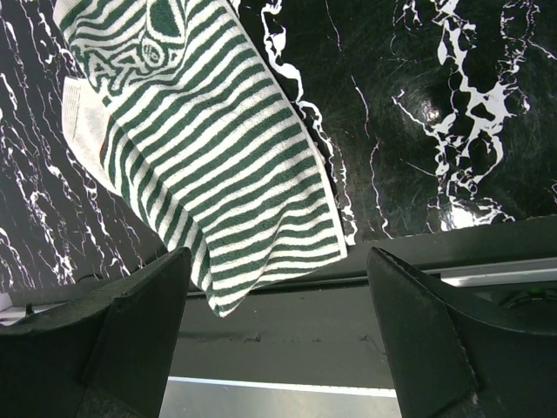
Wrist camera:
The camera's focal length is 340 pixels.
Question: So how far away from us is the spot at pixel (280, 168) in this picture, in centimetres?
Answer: 31 centimetres.

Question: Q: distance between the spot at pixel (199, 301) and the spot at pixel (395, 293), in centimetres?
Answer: 37 centimetres.

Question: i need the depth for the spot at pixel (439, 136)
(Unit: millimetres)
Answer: 273 millimetres.

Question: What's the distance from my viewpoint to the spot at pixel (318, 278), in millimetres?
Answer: 360 millimetres.

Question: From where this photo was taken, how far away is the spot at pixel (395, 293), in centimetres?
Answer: 12 centimetres.

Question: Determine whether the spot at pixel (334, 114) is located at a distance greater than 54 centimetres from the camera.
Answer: No.

